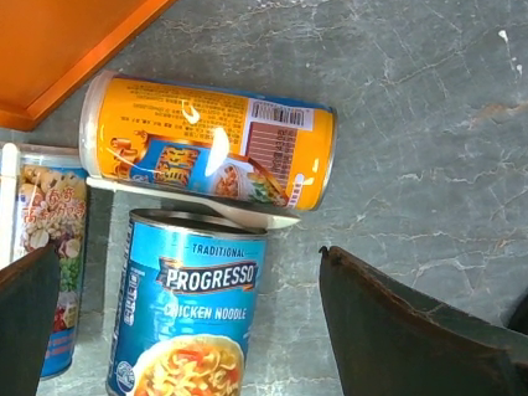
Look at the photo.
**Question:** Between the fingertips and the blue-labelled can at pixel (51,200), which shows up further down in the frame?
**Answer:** the fingertips

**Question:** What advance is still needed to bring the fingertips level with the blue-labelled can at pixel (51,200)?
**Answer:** 10.4 centimetres

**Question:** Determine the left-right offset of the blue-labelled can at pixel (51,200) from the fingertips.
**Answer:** left by 8.2 centimetres

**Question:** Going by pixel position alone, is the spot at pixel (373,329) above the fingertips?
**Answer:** no

